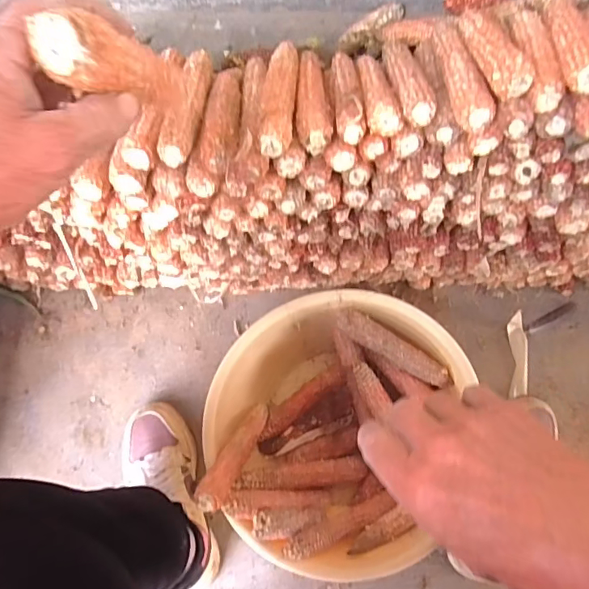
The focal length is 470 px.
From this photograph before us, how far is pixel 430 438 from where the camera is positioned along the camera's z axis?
0.224 meters

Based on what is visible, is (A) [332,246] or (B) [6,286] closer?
(A) [332,246]

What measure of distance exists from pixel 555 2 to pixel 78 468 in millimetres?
799

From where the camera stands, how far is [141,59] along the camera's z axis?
274 mm

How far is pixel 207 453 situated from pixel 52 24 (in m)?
0.458

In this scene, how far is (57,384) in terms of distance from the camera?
0.725 m

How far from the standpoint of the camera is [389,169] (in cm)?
48.2

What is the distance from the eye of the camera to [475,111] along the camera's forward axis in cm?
39.2

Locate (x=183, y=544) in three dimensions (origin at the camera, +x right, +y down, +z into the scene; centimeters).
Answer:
(-12.6, 28.5, 52.7)

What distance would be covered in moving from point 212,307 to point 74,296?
215mm

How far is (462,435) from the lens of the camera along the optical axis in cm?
21.6

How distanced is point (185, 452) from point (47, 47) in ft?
1.718

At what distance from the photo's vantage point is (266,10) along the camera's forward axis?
604 mm

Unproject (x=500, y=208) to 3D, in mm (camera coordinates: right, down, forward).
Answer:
(224, -92, 506)

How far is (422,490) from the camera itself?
0.210 meters

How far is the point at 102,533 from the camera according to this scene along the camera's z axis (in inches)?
18.29

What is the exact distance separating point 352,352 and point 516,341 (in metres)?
0.255

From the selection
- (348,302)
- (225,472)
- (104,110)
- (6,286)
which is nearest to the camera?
(104,110)

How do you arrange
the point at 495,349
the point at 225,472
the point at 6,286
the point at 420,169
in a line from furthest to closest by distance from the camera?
the point at 6,286
the point at 495,349
the point at 225,472
the point at 420,169

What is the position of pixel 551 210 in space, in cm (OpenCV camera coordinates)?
(27.5, -8.9, 49.4)

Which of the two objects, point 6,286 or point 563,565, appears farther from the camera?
point 6,286

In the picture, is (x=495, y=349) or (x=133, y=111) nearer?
(x=133, y=111)

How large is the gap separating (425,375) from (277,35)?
45.5cm
